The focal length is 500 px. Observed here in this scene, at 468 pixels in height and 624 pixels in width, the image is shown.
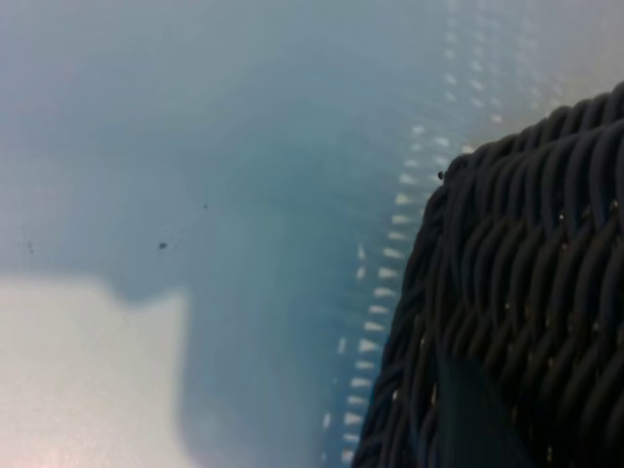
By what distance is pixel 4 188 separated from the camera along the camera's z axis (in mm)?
147
